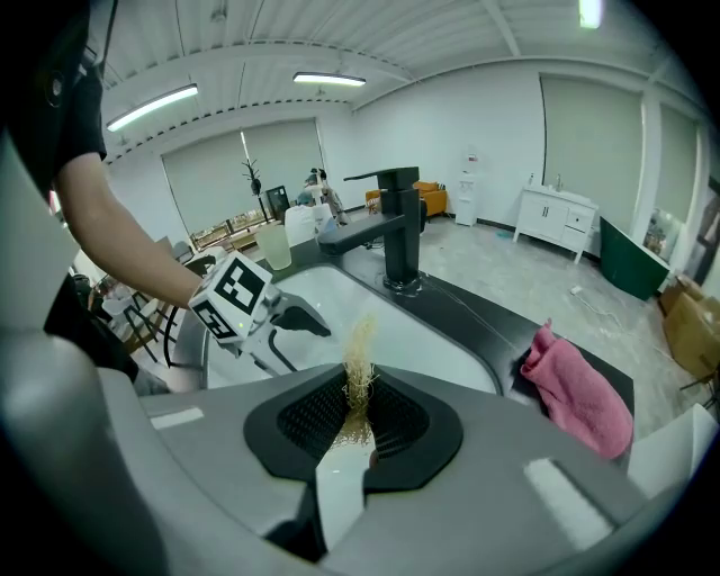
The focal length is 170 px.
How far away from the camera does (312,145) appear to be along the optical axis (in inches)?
131.17

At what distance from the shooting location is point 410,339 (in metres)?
0.225

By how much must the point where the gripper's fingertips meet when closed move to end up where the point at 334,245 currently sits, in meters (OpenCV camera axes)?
(-0.019, -0.088, 0.059)

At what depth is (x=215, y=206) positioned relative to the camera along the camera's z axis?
2.724m

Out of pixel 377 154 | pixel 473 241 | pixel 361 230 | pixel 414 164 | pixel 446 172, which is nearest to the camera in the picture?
pixel 361 230

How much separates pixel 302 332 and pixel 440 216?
345.5 centimetres

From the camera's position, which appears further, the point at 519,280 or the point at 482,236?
the point at 482,236

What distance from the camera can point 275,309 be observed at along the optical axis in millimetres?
229

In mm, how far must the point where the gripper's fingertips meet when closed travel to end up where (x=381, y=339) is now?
143

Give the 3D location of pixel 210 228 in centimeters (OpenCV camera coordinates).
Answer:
(-316.0, -109.4, 283.3)

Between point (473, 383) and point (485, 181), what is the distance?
3.209 m

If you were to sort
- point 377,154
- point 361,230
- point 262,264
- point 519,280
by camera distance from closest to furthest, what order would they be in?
point 361,230
point 262,264
point 519,280
point 377,154

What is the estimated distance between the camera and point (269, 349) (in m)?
0.195

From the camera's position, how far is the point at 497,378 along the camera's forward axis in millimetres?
136

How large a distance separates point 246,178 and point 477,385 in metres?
4.356

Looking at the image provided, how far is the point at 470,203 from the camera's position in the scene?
229.7cm

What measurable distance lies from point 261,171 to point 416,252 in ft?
13.841

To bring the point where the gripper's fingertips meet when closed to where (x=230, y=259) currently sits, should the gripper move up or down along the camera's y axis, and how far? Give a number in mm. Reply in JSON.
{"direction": "up", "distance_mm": 77}

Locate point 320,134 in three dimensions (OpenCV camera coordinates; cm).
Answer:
(-95.6, -344.8, 323.2)

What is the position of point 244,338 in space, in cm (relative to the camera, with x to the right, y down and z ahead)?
(-12.0, 5.9, 15.1)

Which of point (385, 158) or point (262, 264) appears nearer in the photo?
point (262, 264)

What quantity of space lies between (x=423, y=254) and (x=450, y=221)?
145.3 centimetres

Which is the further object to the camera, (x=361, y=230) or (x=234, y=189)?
(x=234, y=189)

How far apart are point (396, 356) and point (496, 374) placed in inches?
4.91

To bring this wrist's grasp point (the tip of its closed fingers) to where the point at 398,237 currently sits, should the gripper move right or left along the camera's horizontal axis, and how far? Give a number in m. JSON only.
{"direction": "right", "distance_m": 0.059}

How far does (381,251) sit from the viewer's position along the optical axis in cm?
212.6

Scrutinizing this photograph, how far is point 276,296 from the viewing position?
0.208 metres
